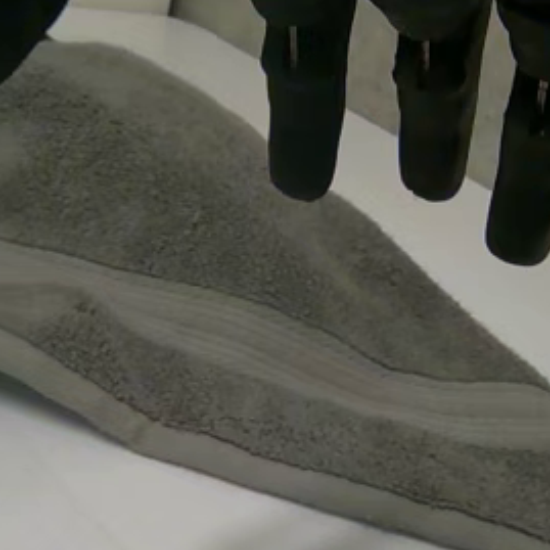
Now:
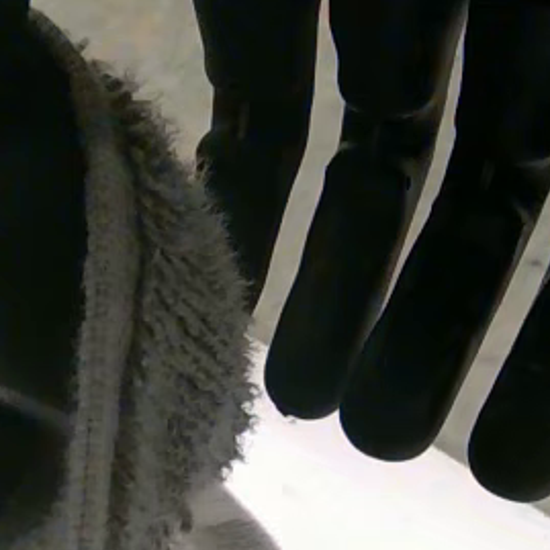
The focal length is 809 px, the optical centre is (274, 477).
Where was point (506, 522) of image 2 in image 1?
out of view
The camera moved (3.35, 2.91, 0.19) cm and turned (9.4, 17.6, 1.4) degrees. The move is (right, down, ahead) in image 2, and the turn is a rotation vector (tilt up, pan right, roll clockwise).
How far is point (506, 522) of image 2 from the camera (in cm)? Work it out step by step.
Match in image 1: out of view, so can't triangulate
Estimated depth ≈ 59.0 cm
